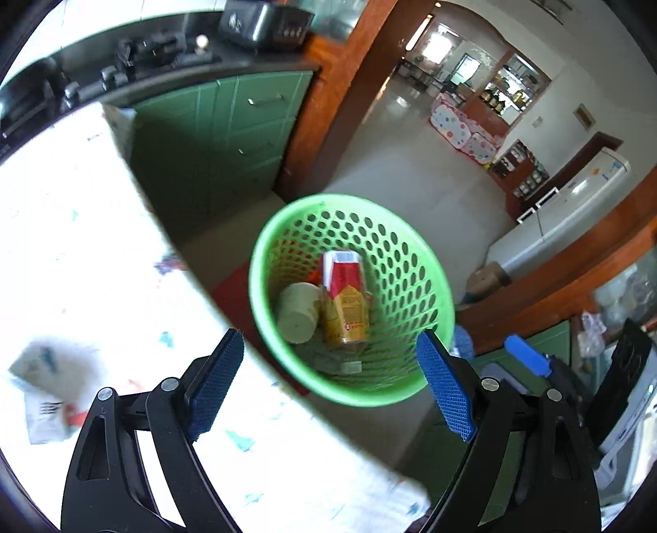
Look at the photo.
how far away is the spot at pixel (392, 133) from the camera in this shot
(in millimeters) About 2365 mm.
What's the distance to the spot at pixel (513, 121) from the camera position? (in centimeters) Depth: 294.9 cm.
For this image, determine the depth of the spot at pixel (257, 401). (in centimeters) About 17.5 cm.
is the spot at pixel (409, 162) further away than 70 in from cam yep
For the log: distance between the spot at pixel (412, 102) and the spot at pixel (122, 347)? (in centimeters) Best guess: 462.1 cm.
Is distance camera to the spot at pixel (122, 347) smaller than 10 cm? nope
